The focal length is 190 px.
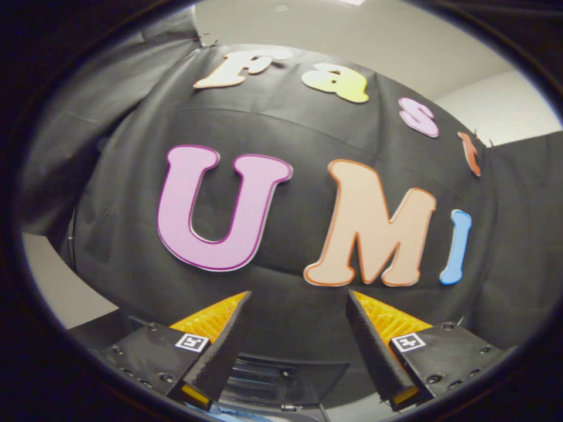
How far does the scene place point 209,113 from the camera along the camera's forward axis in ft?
1.419

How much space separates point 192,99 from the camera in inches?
17.64

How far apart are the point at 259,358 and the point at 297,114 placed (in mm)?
719

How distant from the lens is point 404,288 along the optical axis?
379 millimetres

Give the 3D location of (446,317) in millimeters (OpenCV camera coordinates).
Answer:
(539, 410, 356)

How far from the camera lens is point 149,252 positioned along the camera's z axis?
379 millimetres

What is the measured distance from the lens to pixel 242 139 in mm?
418

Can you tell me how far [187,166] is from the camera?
16.03 inches

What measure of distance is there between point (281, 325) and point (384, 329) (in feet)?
1.211

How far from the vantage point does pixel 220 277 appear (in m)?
0.374

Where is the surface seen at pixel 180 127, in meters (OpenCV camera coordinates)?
(-0.285, -0.264, 0.430)

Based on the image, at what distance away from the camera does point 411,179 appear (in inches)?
16.55

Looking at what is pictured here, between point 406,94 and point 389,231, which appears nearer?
point 389,231

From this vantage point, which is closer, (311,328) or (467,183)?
(311,328)

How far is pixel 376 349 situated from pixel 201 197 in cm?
41.9

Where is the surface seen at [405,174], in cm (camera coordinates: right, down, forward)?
(32.1, -11.6, 42.1)

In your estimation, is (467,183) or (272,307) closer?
(272,307)

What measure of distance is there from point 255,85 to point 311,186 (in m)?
0.397

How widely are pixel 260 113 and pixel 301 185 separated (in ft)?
0.804

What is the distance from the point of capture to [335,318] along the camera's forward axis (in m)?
0.365

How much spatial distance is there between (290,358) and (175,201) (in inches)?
20.63
